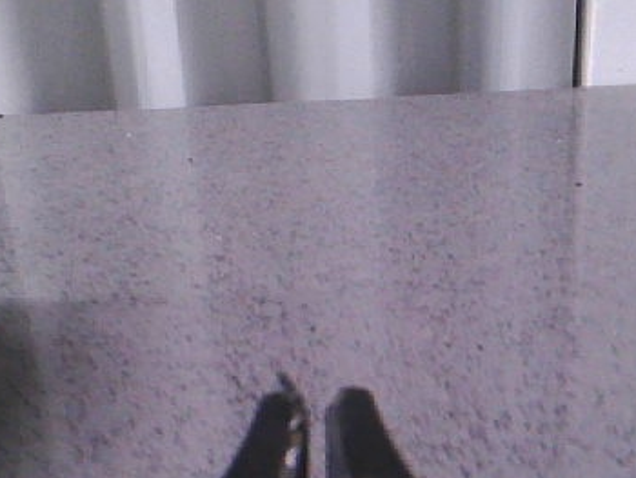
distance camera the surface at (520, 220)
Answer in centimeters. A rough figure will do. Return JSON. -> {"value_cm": 43}
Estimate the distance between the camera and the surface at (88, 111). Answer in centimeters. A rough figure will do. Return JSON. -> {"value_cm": 69}
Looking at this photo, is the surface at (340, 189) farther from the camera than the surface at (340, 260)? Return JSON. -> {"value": true}
